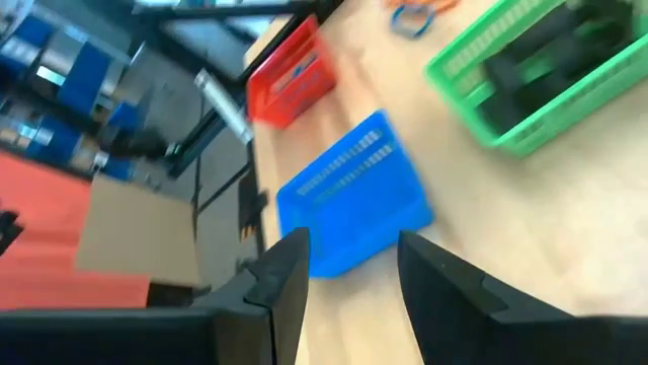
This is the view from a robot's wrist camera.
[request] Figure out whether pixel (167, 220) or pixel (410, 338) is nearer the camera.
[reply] pixel (410, 338)
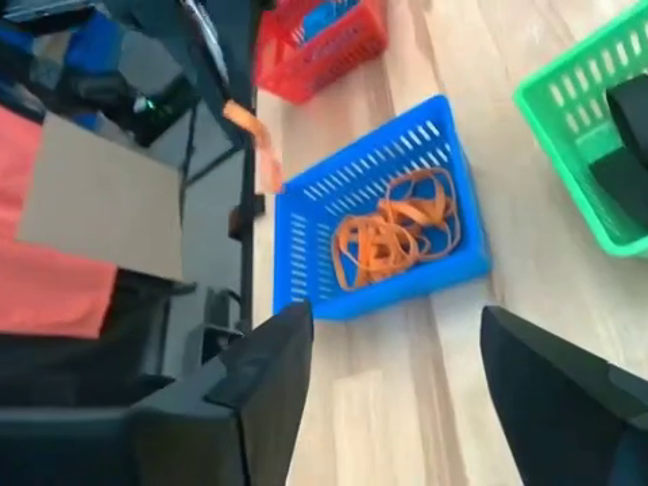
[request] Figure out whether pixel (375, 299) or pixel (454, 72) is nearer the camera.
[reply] pixel (375, 299)
